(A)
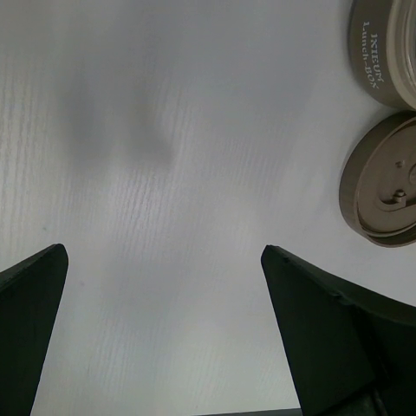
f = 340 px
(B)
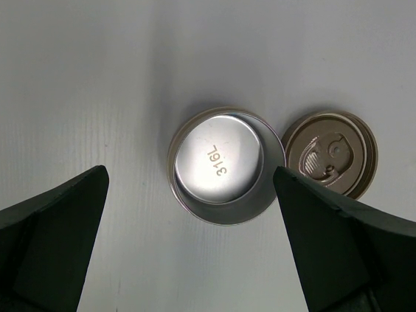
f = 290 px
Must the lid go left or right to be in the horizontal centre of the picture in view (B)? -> left
